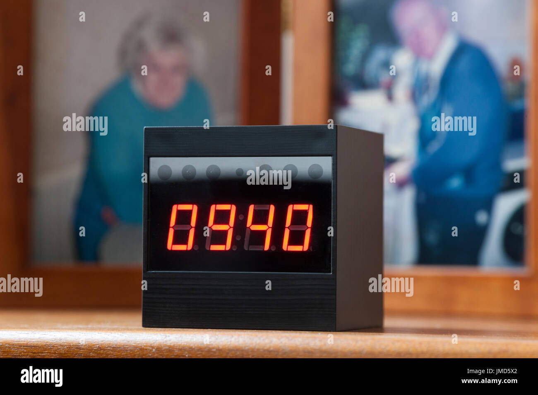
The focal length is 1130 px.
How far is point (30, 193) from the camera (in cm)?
60.4
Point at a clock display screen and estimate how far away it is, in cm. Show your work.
Position in the image: (241, 214)
Opposite edges: (149, 214), (331, 212)
Span in the image = √((331 - 149)² + (214 - 212)²) = 182 px
True span ≈ 7.3 cm
Distance from the camera = focal length · true span / span in the image = 1130 · 7.3 / 182 = 45.3 cm
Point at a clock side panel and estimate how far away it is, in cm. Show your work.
Position in the image: (359, 228)
Opposite edges: (358, 328), (359, 130)
Span in the image = √((359 - 358)² + (328 - 130)²) = 198 px
True span ≈ 8.2 cm
Distance from the camera = focal length · true span / span in the image = 1130 · 8.2 / 198 = 46.8 cm
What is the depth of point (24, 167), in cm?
60.3
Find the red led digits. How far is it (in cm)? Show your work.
Position in the image: (248, 227)
Opposite edges: (170, 227), (311, 226)
Span in the image = √((311 - 170)² + (227 - 226)²) = 141 px
True span ≈ 5.7 cm
Distance from the camera = focal length · true span / span in the image = 1130 · 5.7 / 141 = 45.7 cm
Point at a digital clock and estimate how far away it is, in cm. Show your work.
Position in the image: (262, 227)
Opposite edges: (144, 228), (381, 227)
Span in the image = √((381 - 144)² + (228 - 227)²) = 237 px
True span ≈ 9.6 cm
Distance from the camera = focal length · true span / span in the image = 1130 · 9.6 / 237 = 45.8 cm
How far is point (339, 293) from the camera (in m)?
0.447
